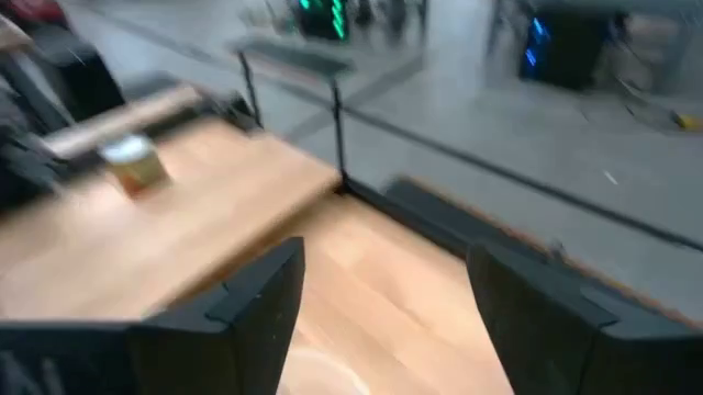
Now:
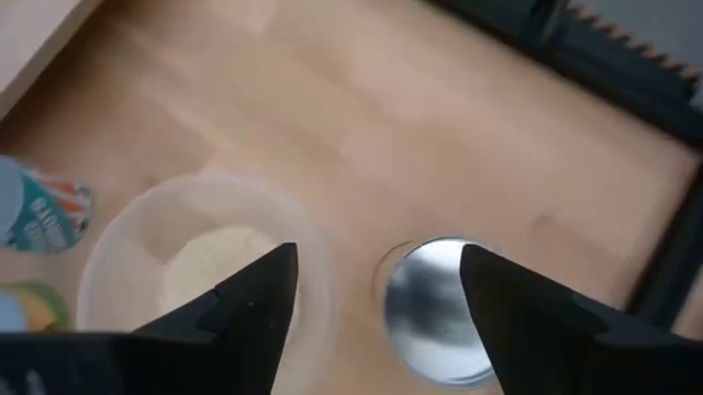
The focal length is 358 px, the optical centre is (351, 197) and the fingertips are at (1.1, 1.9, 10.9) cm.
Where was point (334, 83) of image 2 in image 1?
[395, 305]
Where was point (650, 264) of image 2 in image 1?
out of view
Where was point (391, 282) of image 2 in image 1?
out of view
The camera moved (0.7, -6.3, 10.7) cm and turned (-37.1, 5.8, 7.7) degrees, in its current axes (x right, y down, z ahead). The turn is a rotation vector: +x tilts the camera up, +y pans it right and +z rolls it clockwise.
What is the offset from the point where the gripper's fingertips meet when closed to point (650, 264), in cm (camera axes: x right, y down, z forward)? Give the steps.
In image 1: out of view, so can't triangulate
Depth ≈ 25.7 cm
Right of the camera ≈ 21.8 cm
Down from the camera ≈ 4.9 cm
From the fingertips = (right, down, depth) - fingertips = (21.8, 4.9, 25.7) - (1.1, 1.9, 10.9) = (20.7, 3.0, 14.8) cm
Between the fingers? no
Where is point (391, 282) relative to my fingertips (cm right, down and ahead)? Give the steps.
In image 1: out of view, so can't triangulate
Depth ≈ 16.9 cm
Right of the camera = (x - centre x) * depth / focal length = (391 - 351) * 16.9 / 358 = 1.9 cm
Down from the camera = (y - centre y) * depth / focal length = (282 - 197) * 16.9 / 358 = 4.0 cm
From the fingertips = (right, down, depth) - fingertips = (1.9, 4.0, 16.9) - (1.1, 1.9, 10.9) = (0.8, 2.1, 6.0) cm
Between the fingers? no
